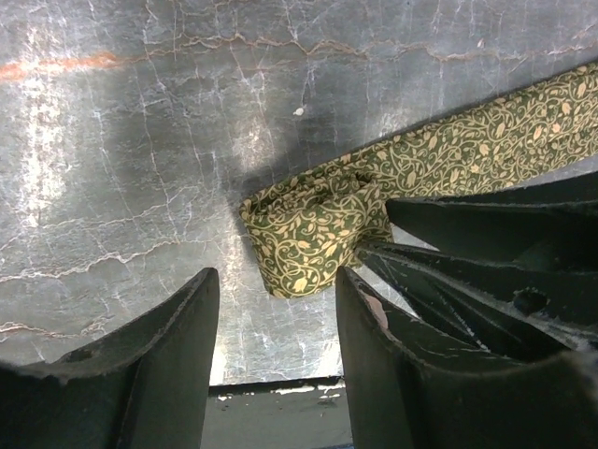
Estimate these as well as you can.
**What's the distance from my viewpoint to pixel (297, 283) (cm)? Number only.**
18.4

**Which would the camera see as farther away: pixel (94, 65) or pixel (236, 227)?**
pixel (236, 227)

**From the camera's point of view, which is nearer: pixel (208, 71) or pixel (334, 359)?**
pixel (208, 71)

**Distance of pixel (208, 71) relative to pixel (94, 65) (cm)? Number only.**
4.5

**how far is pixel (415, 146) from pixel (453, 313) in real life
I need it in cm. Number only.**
9.0

